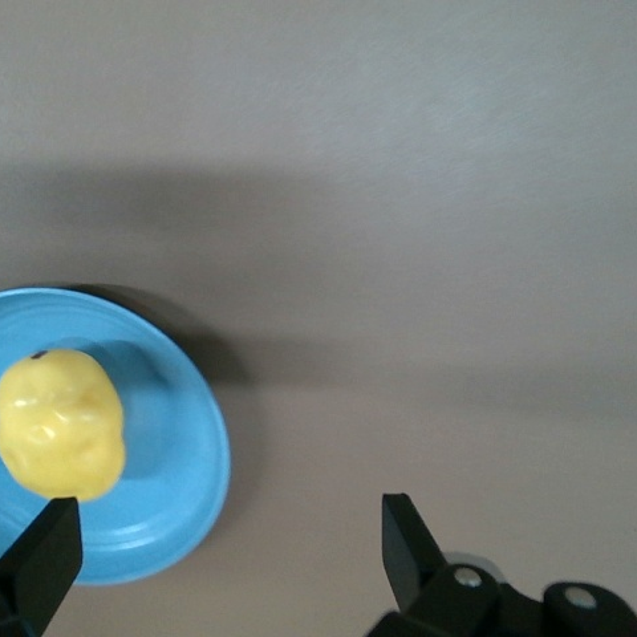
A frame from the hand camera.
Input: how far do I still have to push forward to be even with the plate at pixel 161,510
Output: Along where the gripper points, the separation between its tips and the plate at pixel 161,510 is 0.148 meters.
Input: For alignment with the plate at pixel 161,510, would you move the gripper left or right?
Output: To reach the plate at pixel 161,510, the hand has to go left.
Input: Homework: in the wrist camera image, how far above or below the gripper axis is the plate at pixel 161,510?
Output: Relative to where the jaws point in the wrist view, the plate at pixel 161,510 is 0.076 meters down.
